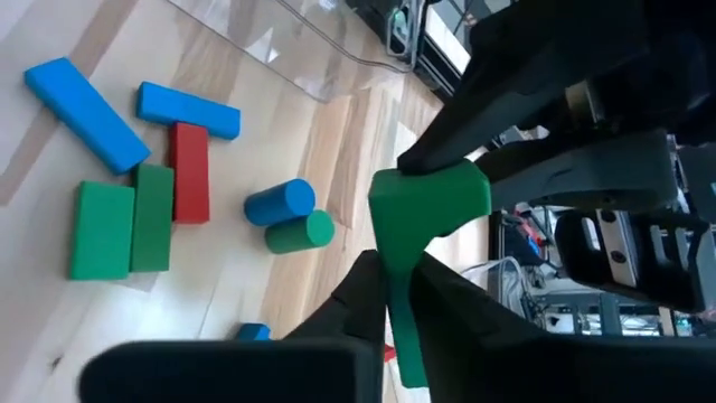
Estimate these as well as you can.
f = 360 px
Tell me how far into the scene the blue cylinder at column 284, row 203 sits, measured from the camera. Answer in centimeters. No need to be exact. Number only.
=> 28
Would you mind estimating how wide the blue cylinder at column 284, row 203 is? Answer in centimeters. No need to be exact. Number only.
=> 3
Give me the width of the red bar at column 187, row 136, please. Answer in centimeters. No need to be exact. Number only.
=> 2
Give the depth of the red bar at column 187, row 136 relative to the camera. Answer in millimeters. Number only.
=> 272
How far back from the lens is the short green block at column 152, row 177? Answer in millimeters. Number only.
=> 249
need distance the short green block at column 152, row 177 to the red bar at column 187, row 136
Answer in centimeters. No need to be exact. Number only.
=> 4
